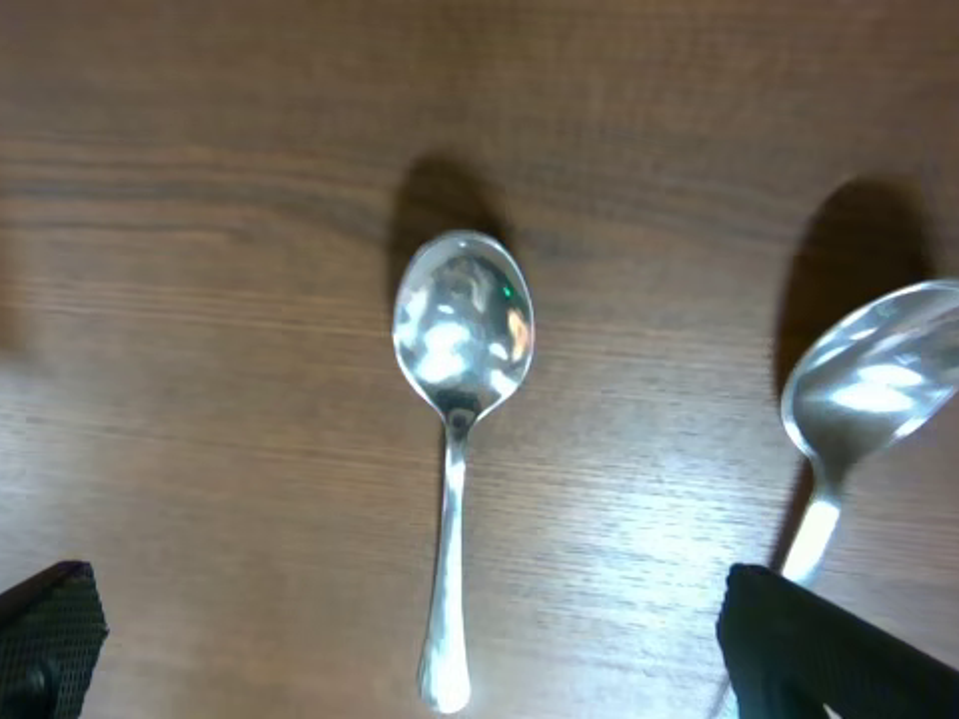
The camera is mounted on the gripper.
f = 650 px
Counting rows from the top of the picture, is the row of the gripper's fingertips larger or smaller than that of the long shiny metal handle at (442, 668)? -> Smaller.
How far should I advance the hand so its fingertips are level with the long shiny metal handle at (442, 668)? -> 4.2 in.
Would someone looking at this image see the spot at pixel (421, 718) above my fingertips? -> No.
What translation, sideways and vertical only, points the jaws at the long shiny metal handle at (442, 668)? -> 0.6 in to the right / 5.6 in down.
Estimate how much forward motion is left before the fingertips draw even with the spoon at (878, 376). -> 3.2 in.
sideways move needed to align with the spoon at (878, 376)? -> 4.9 in to the right.
